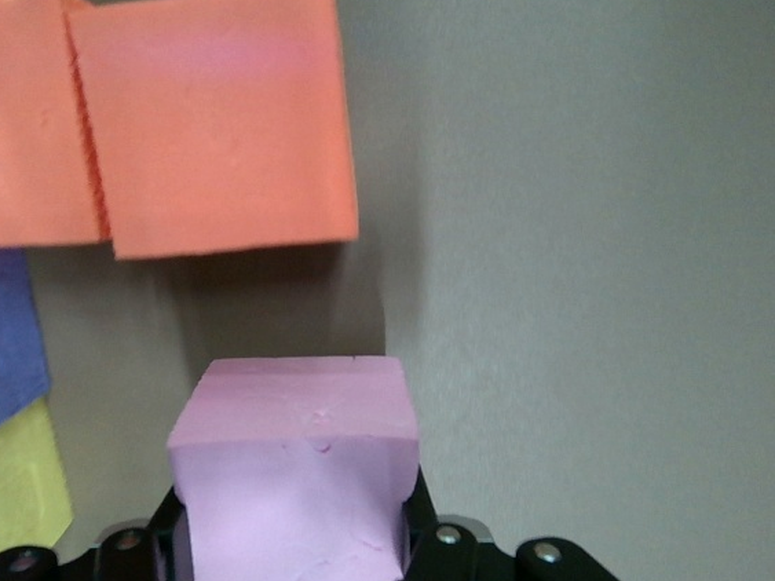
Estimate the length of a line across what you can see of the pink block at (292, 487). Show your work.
True size ≈ 5.6 cm
Edges: (176, 487), (412, 487)
Apparent size = 412 - 176 = 236 px
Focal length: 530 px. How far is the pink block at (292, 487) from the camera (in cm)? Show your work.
Depth = focal length * true size / apparent size = 530 * 5.6 / 236 = 12.6 cm
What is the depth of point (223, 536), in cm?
12.7
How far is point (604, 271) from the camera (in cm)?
19.1
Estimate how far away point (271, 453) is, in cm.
12.3
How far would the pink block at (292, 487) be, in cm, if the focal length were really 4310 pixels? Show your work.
Depth = focal length * true size / apparent size = 4310 * 5.6 / 236 = 102.3 cm
